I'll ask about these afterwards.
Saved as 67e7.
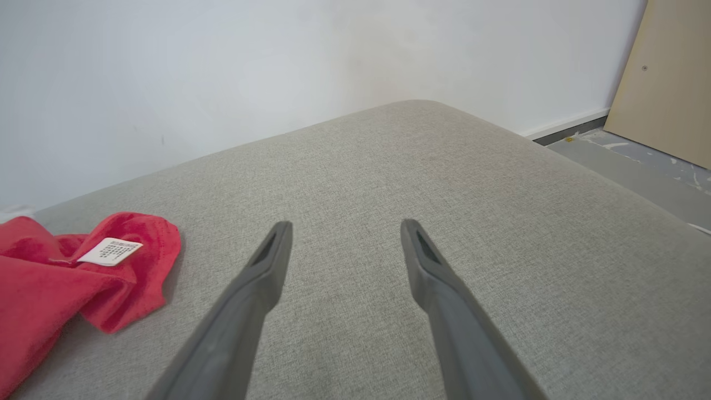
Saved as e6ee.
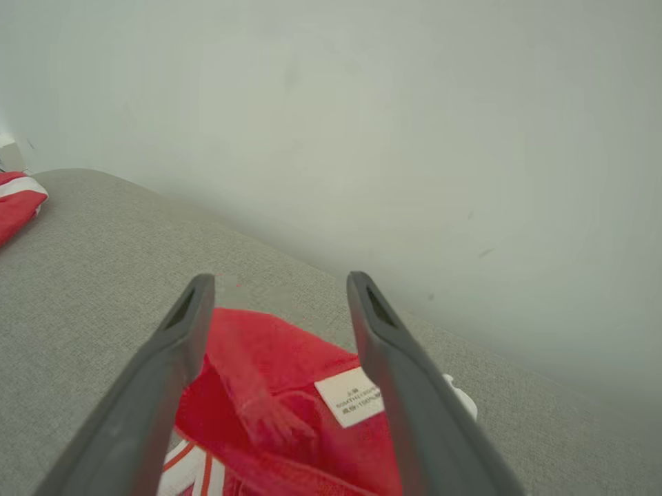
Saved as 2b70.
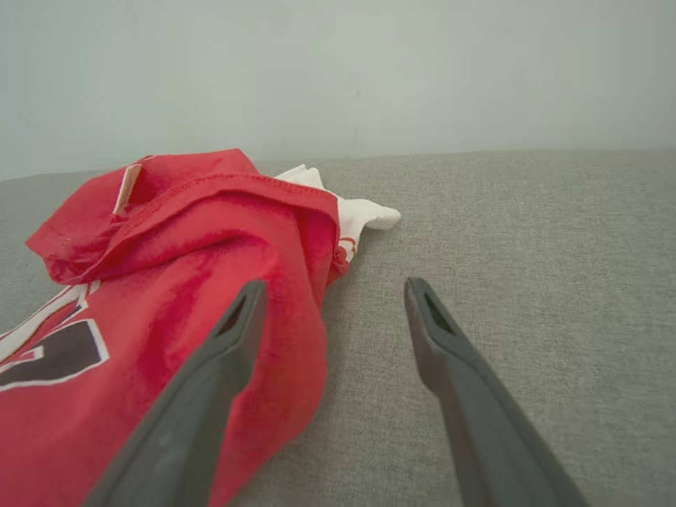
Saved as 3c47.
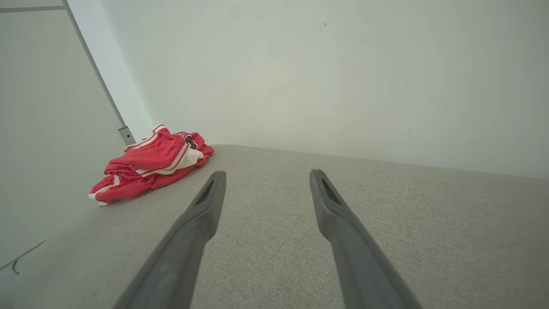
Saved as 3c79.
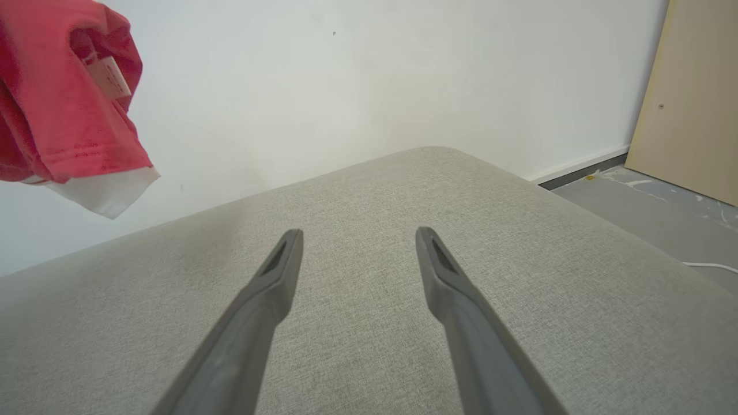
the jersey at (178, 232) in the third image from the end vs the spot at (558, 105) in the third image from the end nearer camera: the jersey at (178, 232) in the third image from the end
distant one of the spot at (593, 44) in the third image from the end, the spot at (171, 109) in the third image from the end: the spot at (171, 109) in the third image from the end
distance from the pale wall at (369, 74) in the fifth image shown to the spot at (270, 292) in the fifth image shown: 60.0 centimetres
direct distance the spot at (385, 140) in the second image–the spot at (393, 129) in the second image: 1.4 centimetres
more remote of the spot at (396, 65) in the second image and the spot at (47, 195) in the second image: the spot at (47, 195) in the second image
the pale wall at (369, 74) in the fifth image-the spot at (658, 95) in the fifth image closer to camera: the pale wall at (369, 74) in the fifth image
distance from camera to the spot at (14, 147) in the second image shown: 66.5 centimetres
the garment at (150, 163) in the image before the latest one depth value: 38.1 centimetres
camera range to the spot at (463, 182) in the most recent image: 37.3 centimetres
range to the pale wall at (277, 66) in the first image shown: 54.4 centimetres
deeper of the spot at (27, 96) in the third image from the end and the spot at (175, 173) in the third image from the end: the spot at (27, 96) in the third image from the end
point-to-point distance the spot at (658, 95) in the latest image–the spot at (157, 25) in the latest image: 133.1 centimetres
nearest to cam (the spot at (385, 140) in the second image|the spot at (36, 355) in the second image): the spot at (36, 355) in the second image
